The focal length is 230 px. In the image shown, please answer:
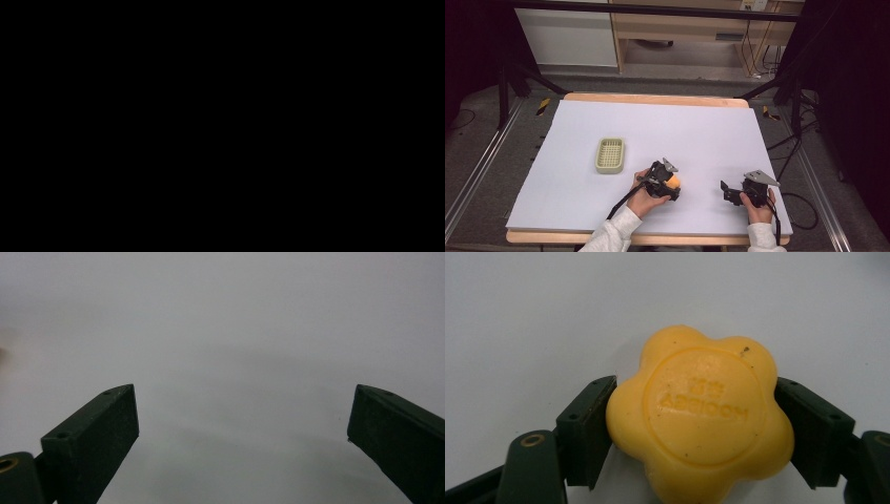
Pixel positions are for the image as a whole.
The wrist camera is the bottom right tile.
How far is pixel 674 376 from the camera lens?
68 millimetres

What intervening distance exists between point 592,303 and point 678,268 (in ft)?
0.173

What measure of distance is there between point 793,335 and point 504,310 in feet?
0.508

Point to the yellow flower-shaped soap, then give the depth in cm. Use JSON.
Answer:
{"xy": [699, 414], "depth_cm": 6.5}

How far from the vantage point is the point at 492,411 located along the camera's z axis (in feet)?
0.349

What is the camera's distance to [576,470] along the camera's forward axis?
0.067m

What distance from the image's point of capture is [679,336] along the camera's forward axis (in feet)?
0.247

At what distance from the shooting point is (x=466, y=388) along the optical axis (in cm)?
11.0

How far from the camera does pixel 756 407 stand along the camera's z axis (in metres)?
0.067

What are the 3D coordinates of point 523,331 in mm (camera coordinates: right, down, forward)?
(-76, -25, 119)

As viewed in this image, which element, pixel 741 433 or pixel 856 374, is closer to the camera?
pixel 741 433

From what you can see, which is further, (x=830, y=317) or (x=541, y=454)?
(x=830, y=317)

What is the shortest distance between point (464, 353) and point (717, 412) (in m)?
0.130

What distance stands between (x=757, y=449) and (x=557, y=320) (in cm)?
11.3

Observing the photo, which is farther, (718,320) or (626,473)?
(718,320)

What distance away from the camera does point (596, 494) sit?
9.7 cm

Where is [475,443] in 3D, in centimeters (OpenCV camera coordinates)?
(-8.7, 3.0, 10.2)

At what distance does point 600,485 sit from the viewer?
9.8cm
